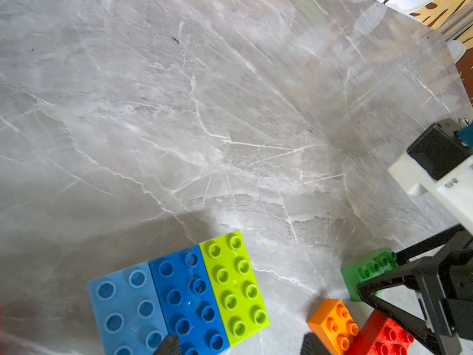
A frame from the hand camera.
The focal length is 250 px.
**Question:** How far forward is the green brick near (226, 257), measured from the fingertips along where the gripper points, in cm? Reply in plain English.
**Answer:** Depth-wise, along the approach, the green brick near (226, 257) lies in front of the fingers by 7.1 cm.

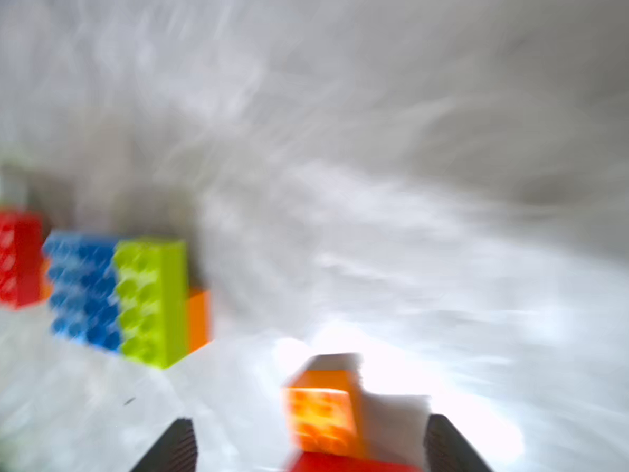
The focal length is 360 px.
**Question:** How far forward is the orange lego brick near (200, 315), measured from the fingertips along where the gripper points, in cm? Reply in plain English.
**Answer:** Depth-wise, along the approach, the orange lego brick near (200, 315) lies in front of the fingers by 11.1 cm.

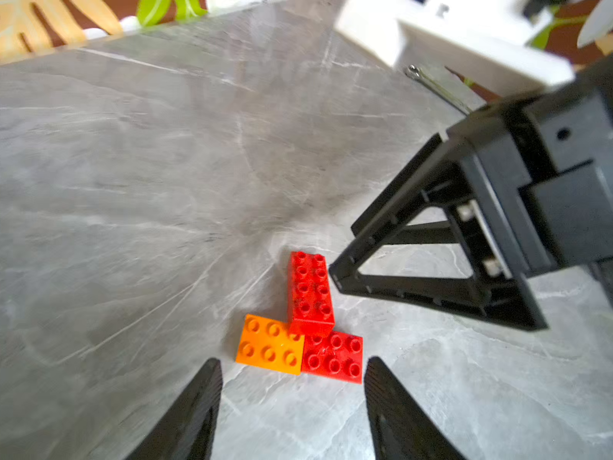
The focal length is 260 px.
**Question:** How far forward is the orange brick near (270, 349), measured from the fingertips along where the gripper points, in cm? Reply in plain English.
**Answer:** Depth-wise, along the approach, the orange brick near (270, 349) lies in front of the fingers by 6.9 cm.

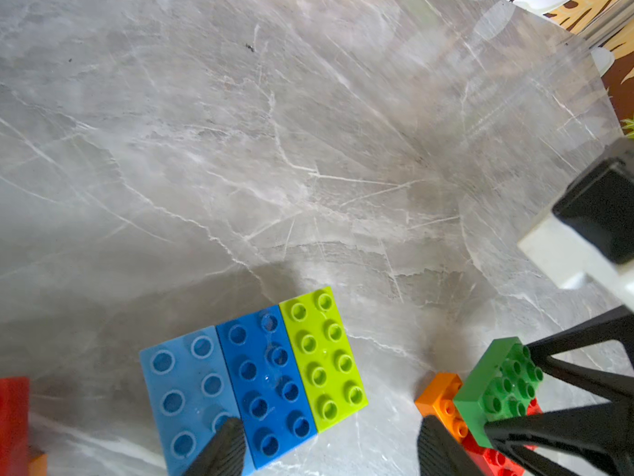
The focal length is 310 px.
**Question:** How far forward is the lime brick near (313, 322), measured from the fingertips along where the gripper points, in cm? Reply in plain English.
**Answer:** Depth-wise, along the approach, the lime brick near (313, 322) lies in front of the fingers by 7.1 cm.

